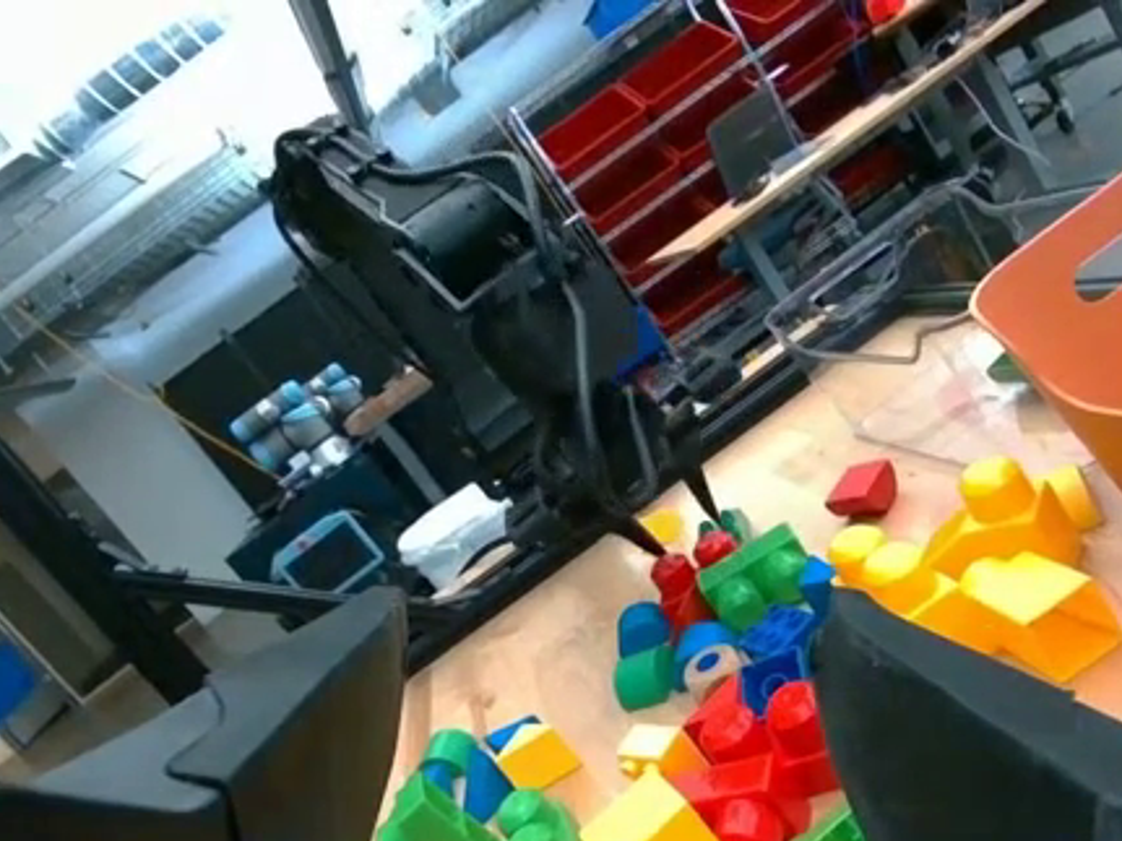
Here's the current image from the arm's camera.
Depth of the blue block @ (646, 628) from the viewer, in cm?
51.1cm.

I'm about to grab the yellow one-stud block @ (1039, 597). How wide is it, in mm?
41mm.

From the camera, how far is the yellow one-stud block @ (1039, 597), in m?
0.319m.

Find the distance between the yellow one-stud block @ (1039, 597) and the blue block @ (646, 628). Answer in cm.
23.4cm.

